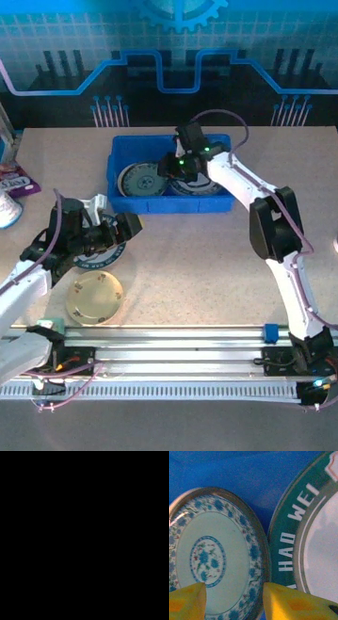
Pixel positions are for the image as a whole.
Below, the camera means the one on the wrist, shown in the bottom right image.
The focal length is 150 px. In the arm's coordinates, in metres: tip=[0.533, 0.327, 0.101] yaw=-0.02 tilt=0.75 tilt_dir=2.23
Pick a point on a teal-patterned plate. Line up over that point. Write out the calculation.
Teal-patterned plate: at (212, 559)
Going straight down, the gripper lands at: (258, 579)
Gap right in the picture ≈ -0.050 m
Gap up in the picture ≈ 0.014 m
Picture right, in the arm's axes = (cos(yaw), sin(yaw)) = (cos(-0.02), sin(-0.02)) = (1.000, -0.020)
Picture up, in the arm's axes = (-sin(yaw), cos(yaw)) = (0.020, 1.000)
Move = gap right × picture right + gap up × picture up = -0.050 × (1.000, -0.020) + 0.014 × (0.020, 1.000) = (-0.050, 0.015) m
New position = tip + move = (0.533, 0.327) + (-0.050, 0.015) = (0.483, 0.342) m
Length of the move = √((-0.050)² + 0.015²) = 0.052 m
Lined up before moving (within 0.02 m)? 0.052 ≥ 0.02, so no
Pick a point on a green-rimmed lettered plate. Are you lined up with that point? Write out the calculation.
Green-rimmed lettered plate: at (317, 536)
Going straight down, the gripper lands at: (258, 579)
Gap right in the picture ≈ 0.045 m
Gap up in the picture ≈ 0.035 m
Picture right, in the arm's axes = (cos(yaw), sin(yaw)) = (cos(-0.02), sin(-0.02)) = (1.000, -0.020)
Picture up, in the arm's axes = (-sin(yaw), cos(yaw)) = (0.020, 1.000)
Move = gap right × picture right + gap up × picture up = 0.045 × (1.000, -0.020) + 0.035 × (0.020, 1.000) = (0.046, 0.034) m
New position = tip + move = (0.533, 0.327) + (0.046, 0.034) = (0.579, 0.361) m
Length of the move = √(0.046² + 0.034²) = 0.057 m
Lined up (within 0.02 m)? 0.057 ≥ 0.02, so no
